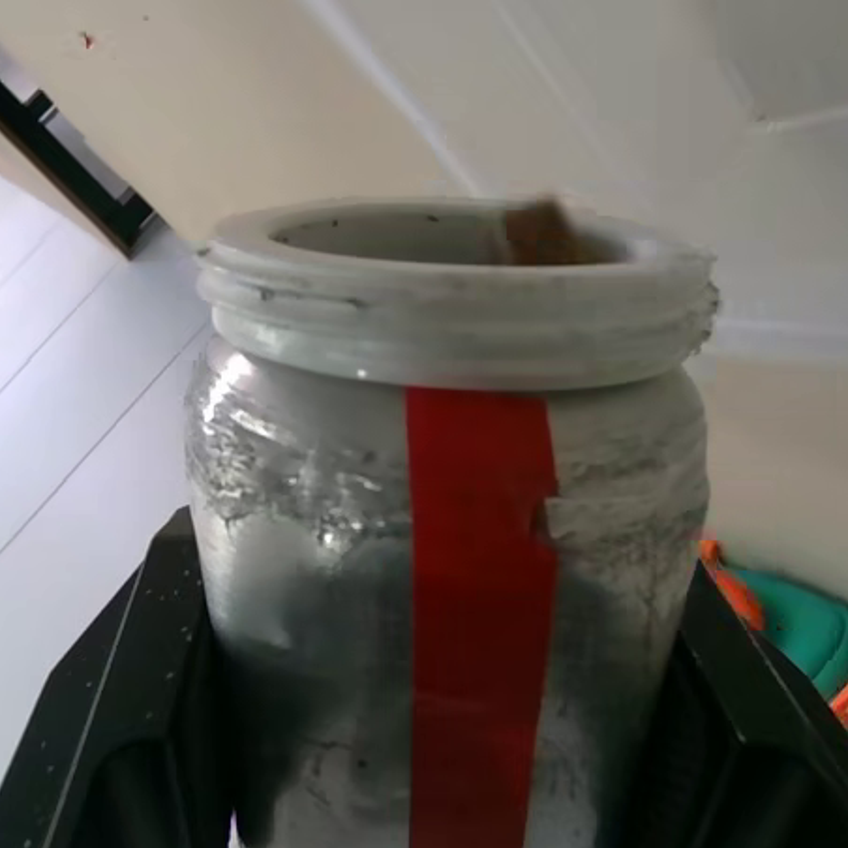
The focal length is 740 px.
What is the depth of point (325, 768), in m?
0.063
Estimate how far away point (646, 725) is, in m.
0.066
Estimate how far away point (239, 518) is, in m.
0.061
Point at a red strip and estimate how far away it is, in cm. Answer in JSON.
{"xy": [483, 469], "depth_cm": 5.5}
